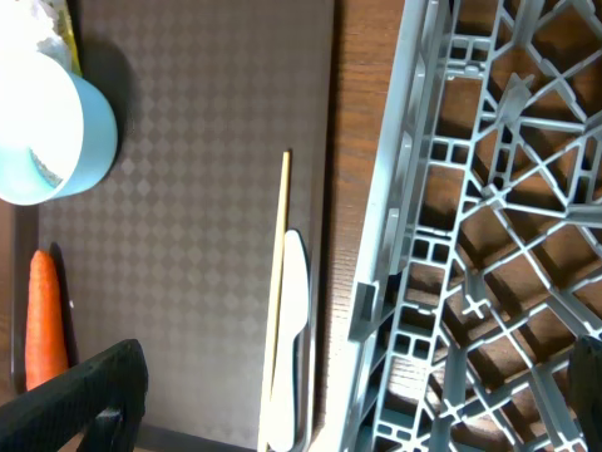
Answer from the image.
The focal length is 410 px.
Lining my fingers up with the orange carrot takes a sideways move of 28 cm left.
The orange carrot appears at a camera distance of 35 cm.
